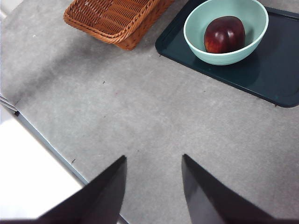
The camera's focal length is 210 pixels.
the bowl near (219, 56) depth estimate ... 29.7 cm
the spot at (182, 196) depth value ... 28.6 cm
lens-to-plum near (224, 35) distance ... 31.0 cm
camera depth of the spot at (101, 193) ... 8.1 cm
measured distance the plum near (224, 35) to the bowl near (219, 56) ... 3.9 cm
measured depth of the spot at (164, 126) ... 33.7 cm
the spot at (65, 83) camera range ... 45.1 cm
